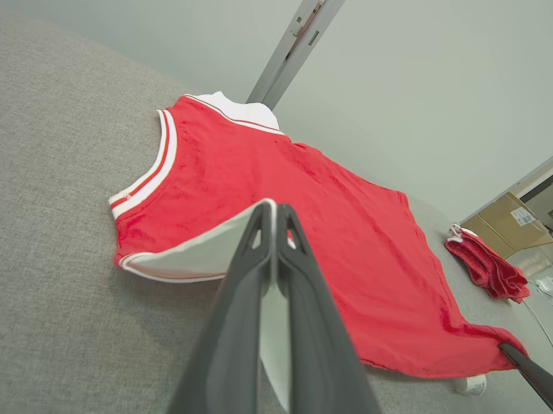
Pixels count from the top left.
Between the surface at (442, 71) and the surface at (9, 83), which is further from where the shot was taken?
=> The surface at (442, 71).
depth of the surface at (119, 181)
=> Approximately 21.7 cm.
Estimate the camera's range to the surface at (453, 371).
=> Approximately 28.4 cm.
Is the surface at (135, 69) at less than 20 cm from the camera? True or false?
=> False.
